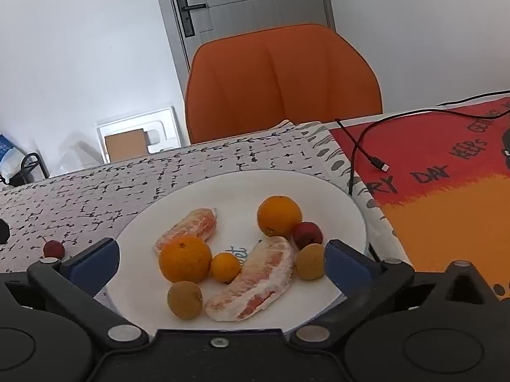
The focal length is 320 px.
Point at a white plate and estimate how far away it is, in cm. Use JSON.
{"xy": [137, 290], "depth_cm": 22.5}
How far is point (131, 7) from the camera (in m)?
1.506
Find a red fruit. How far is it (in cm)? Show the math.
Location: (304, 234)
Edge pixels: (293, 238), (320, 230)
Apparent size = √((320 - 293)² + (238 - 230)²) = 28 px
True size ≈ 2.2 cm
Distance from the camera = focal length · true size / apparent size = 320 · 2.2 / 28 = 25.1 cm
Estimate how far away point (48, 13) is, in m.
1.487
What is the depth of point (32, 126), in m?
1.765
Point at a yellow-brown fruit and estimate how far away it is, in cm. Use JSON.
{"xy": [185, 300], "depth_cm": 20.6}
